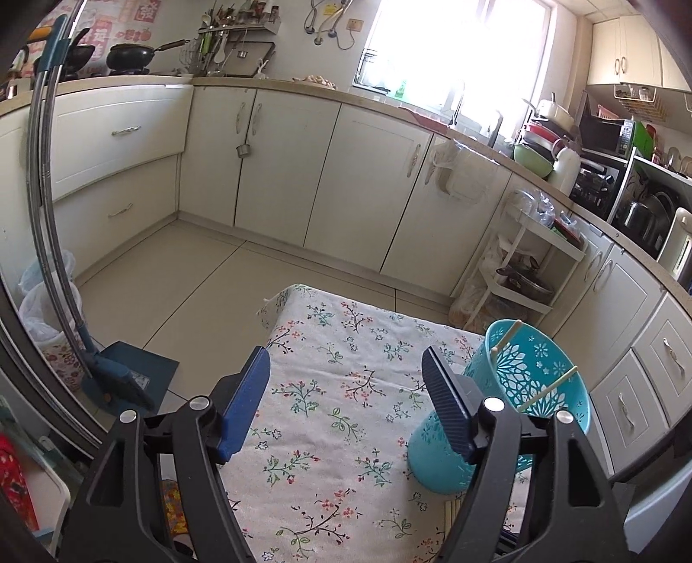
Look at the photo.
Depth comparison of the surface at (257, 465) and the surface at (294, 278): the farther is the surface at (294, 278).
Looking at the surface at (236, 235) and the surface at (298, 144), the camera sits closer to the surface at (298, 144).
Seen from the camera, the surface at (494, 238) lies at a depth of 96.1 centimeters.
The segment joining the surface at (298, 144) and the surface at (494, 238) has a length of 87.5 centimeters.
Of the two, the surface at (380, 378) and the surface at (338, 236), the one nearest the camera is the surface at (380, 378).
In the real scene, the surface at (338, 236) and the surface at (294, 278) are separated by 26.2 centimeters, point to point.
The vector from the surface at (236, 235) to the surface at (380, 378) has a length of 113.3 centimeters.
